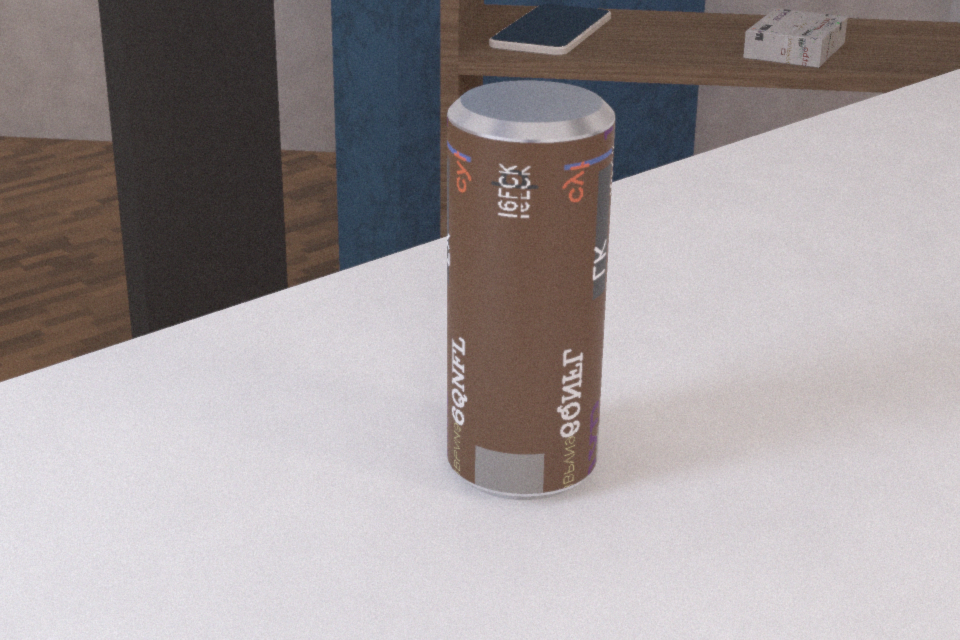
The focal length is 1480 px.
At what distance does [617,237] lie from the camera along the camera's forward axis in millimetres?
718

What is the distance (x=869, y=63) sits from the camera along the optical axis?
4.387 feet

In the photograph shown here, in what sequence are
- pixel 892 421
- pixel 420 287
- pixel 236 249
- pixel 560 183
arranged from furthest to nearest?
pixel 236 249, pixel 420 287, pixel 892 421, pixel 560 183

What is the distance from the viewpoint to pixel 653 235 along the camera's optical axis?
2.364ft

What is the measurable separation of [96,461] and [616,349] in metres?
0.213

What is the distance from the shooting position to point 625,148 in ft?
7.910

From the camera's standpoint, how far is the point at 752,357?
0.602 metres

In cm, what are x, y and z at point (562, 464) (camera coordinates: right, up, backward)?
(2.8, -4.9, -49.6)

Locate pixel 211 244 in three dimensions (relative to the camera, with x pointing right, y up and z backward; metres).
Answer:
(-0.355, 0.100, -1.949)

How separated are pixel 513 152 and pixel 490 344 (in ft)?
0.217

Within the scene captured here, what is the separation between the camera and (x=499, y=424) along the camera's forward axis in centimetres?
48.7

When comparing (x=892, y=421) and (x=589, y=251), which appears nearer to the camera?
(x=589, y=251)

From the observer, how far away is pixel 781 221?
2.425 ft

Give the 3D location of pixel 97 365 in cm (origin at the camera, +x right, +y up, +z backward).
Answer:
(-15.3, -1.8, -59.0)

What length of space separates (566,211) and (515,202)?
0.64 inches

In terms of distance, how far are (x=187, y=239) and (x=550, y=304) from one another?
4.955 ft

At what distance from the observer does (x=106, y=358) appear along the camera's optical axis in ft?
1.953

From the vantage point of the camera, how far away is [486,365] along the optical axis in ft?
1.576

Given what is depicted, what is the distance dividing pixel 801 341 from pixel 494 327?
0.193 metres

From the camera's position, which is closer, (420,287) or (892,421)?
(892,421)

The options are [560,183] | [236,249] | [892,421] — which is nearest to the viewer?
[560,183]

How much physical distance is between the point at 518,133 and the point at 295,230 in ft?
7.231
